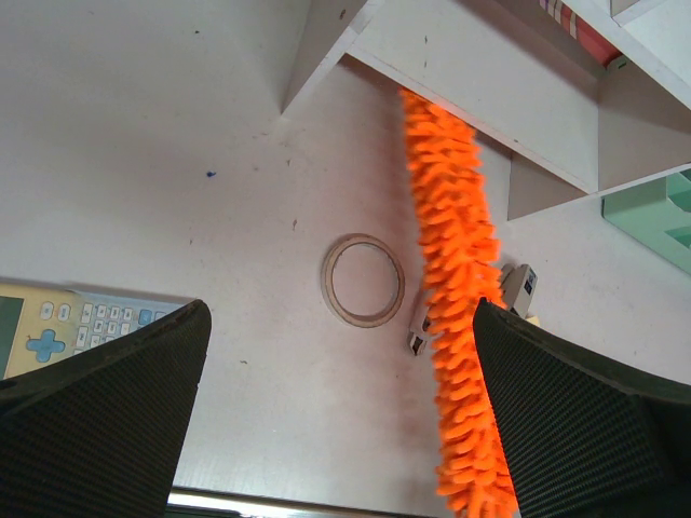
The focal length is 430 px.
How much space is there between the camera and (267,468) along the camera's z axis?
0.353m

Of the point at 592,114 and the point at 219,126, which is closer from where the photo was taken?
the point at 219,126

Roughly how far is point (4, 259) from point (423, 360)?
1.223 feet

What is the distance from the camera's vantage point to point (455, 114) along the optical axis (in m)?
0.375

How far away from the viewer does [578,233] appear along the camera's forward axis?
0.622 m

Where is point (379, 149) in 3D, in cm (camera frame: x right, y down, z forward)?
(3.8, -12.2, 47.4)

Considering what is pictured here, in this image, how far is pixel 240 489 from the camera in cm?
34.0

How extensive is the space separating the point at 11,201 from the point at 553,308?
59.1 cm

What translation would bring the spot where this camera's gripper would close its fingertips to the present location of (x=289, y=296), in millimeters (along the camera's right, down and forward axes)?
(-50, 17, 242)

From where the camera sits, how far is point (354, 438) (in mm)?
395

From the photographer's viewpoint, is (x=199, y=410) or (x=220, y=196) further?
(x=220, y=196)

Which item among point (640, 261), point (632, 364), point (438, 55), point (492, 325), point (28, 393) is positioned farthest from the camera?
point (640, 261)

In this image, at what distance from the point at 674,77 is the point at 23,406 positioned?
15.48 inches

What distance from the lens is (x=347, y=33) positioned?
0.310 metres

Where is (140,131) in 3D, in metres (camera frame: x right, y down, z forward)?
(-0.173, -0.108, 0.355)

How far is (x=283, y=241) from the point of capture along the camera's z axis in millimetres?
398

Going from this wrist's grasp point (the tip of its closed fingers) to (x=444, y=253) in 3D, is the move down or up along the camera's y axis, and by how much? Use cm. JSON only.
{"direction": "up", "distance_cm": 2.2}

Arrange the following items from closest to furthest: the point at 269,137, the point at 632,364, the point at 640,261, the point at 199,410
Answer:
the point at 199,410 → the point at 269,137 → the point at 632,364 → the point at 640,261

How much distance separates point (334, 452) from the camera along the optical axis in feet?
1.257

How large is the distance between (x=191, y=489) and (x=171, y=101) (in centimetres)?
32.2

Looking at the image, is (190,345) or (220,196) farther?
(220,196)

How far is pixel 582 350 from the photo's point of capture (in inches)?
3.64

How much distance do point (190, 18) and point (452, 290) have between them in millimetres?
347

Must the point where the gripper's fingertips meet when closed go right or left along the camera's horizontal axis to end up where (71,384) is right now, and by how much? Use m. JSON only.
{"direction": "left", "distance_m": 0.049}

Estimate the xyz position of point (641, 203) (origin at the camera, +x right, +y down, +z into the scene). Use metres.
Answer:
(0.430, -0.080, 0.609)

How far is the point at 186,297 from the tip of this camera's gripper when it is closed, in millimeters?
237

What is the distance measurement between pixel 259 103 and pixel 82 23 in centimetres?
15.5
